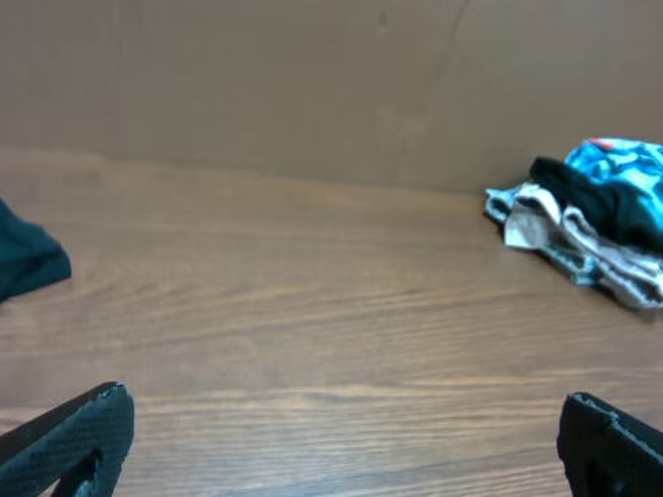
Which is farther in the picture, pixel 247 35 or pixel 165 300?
pixel 247 35

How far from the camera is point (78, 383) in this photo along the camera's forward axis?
0.305m

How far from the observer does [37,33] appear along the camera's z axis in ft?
1.557

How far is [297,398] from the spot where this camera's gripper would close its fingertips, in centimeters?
25.5

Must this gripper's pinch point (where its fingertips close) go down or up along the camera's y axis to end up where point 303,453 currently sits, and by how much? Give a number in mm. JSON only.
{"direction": "down", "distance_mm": 104}

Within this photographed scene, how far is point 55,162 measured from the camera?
0.531 metres

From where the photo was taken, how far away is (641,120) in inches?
29.82

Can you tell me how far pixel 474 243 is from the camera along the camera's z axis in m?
0.610

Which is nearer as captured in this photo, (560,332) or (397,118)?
(560,332)

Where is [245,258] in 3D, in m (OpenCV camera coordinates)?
(-0.088, 0.011, 0.463)

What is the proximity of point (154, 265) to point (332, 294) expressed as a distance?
6.66 inches

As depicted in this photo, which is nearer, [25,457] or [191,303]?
[25,457]

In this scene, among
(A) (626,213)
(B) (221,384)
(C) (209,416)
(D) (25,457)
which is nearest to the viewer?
(D) (25,457)

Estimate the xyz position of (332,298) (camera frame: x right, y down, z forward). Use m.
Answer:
(0.001, 0.050, 0.443)

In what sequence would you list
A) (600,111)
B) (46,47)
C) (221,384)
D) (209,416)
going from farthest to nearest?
(600,111) → (46,47) → (221,384) → (209,416)

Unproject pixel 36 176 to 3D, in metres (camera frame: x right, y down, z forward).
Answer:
(-0.320, -0.079, 0.497)

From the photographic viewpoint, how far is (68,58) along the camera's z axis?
49.5cm

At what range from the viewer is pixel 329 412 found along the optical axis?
33.2 centimetres

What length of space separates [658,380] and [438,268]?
25.7 centimetres

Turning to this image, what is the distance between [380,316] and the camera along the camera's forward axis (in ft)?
1.435

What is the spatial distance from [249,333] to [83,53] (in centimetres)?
36.7

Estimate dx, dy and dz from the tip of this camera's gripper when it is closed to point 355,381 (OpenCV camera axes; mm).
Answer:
(17, 74, 267)

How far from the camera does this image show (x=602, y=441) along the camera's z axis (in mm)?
78

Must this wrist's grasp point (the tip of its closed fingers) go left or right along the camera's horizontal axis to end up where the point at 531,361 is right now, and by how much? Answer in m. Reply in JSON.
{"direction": "right", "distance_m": 0.195}

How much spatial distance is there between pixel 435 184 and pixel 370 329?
15.13 inches

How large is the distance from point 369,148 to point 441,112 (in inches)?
4.60

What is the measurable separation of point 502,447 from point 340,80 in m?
0.459
